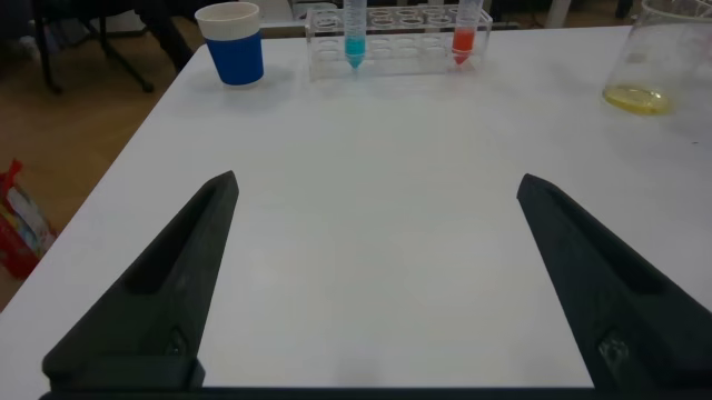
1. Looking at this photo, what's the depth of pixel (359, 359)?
About 227 mm from the camera.
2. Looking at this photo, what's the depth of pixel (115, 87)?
About 2107 mm from the camera.
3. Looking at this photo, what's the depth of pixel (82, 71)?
About 2277 mm from the camera.
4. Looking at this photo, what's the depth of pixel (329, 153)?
About 381 mm from the camera.
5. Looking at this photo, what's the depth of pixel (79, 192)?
About 1439 mm from the camera.
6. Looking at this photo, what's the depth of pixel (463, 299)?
About 255 mm from the camera.
